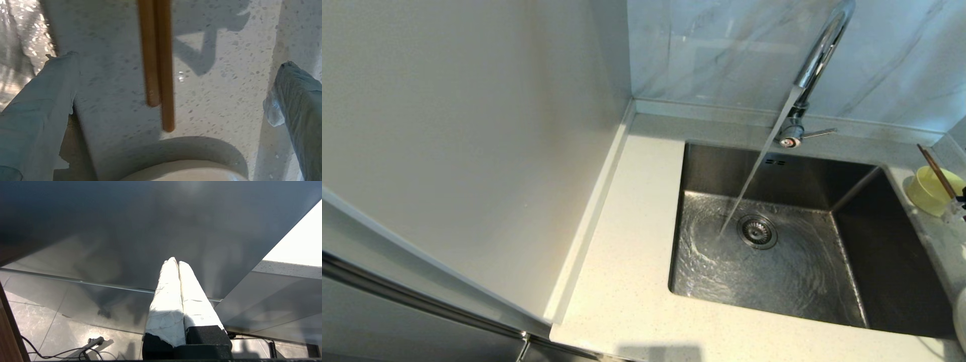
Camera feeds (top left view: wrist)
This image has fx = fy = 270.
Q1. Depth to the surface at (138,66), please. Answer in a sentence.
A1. I'd say 0.194 m.

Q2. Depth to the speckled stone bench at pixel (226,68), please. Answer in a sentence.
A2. I'd say 0.212 m.

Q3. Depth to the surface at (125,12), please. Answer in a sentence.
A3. I'd say 0.172 m.

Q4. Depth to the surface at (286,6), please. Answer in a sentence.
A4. I'd say 0.200 m.

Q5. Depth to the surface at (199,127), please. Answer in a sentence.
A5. I'd say 0.228 m.

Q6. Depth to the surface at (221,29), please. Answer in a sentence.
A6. I'd say 0.196 m.

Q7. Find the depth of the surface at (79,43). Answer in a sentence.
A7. It's 0.171 m away.

